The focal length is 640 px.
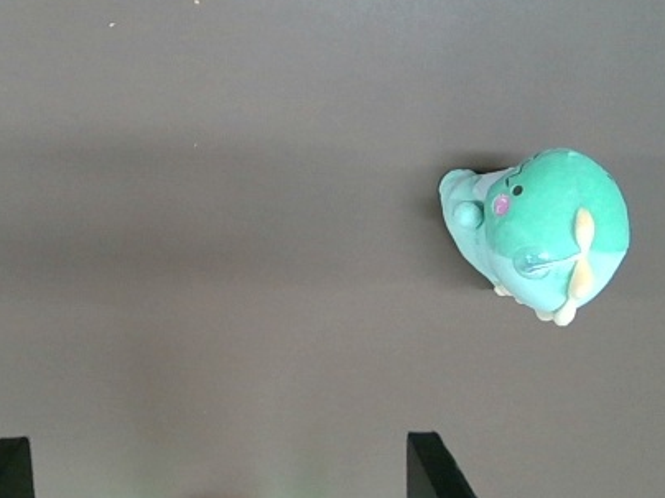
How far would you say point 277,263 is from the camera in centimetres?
65.4

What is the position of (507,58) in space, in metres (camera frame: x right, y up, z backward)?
(0.163, 0.179, -0.607)

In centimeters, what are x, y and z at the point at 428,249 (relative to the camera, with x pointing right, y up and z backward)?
(9.6, 0.1, -66.0)

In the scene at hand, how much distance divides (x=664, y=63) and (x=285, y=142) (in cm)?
36.1

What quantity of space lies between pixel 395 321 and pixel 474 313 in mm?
82

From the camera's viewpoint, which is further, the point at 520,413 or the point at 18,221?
the point at 520,413

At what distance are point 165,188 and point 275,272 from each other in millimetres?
141

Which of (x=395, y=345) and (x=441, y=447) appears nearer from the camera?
(x=441, y=447)

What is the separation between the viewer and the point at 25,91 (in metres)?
0.583

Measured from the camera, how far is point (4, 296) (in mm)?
646

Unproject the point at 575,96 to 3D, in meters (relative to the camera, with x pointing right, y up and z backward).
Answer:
(0.228, 0.146, -0.622)

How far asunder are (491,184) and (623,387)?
0.332 meters

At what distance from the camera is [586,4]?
596 millimetres

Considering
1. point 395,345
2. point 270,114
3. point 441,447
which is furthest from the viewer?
point 395,345

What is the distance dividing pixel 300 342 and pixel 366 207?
16.1 centimetres

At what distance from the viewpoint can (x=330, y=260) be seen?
65.7 centimetres

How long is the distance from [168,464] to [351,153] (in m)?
0.407

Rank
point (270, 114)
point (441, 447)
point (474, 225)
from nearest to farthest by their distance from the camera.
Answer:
point (441, 447), point (474, 225), point (270, 114)

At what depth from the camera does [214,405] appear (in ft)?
2.295

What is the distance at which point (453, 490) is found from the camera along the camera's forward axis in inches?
4.96

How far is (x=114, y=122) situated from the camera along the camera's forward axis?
23.57 inches

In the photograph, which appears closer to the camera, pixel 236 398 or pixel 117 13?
pixel 117 13

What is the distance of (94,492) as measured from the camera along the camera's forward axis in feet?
2.382
